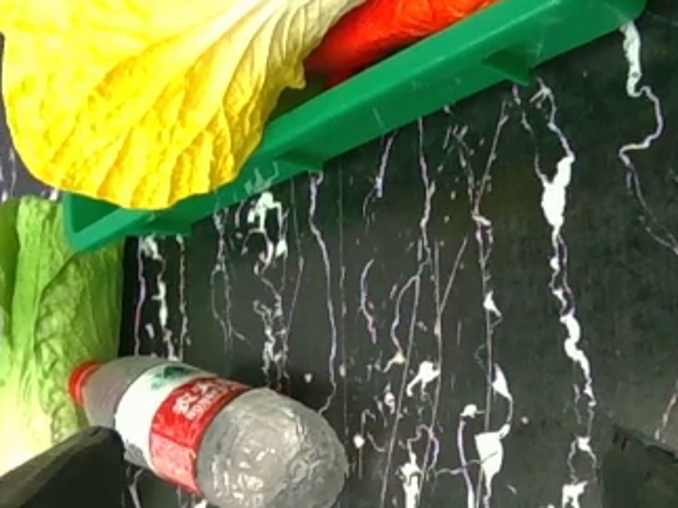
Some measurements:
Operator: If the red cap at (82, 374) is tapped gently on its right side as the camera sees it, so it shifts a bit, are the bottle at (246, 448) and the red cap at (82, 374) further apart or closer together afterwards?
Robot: further apart
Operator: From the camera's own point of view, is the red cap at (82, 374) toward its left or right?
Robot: left
